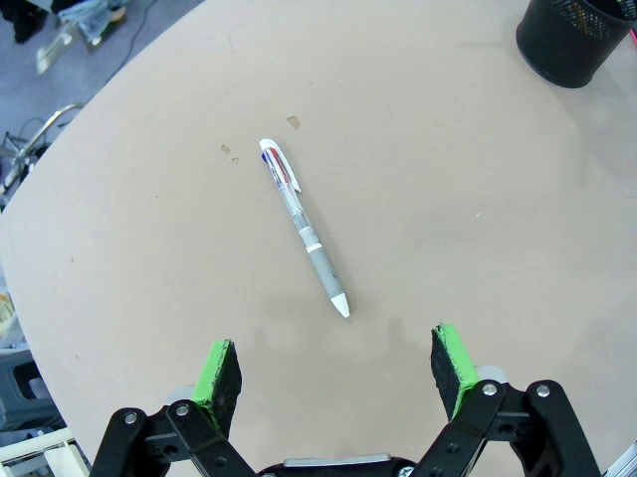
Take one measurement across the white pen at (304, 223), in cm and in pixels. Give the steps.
Actual size ~ 14.1 cm
Edge pixels: (266, 139), (348, 316)
Size in pixels = sqrt((348 - 266)**2 + (316 - 139)**2) = 195 px
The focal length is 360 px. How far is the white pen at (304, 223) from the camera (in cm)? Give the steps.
Distance = focal length * actual size / size in pixels = 360 * 14.1 / 195 = 26.0 cm
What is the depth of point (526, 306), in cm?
22.3
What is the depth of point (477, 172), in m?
0.238
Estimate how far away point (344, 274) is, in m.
0.248
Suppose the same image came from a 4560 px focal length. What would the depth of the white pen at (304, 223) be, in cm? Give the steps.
Distance = focal length * actual size / size in pixels = 4560 * 14.1 / 195 = 329.7 cm
